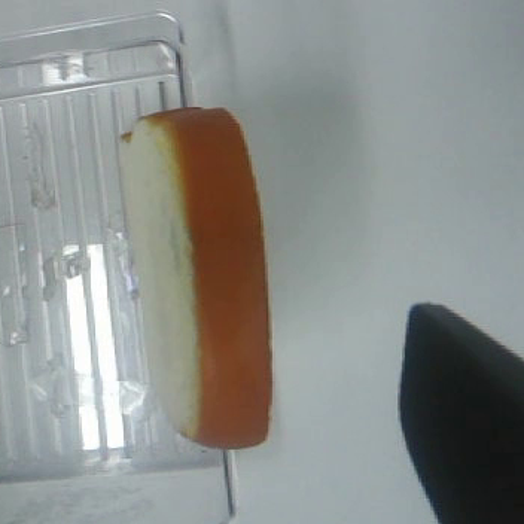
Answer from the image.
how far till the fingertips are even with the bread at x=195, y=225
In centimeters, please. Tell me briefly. 7.0cm.
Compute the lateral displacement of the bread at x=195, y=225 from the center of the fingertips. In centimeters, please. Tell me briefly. For the bread at x=195, y=225: 0.5cm to the right.
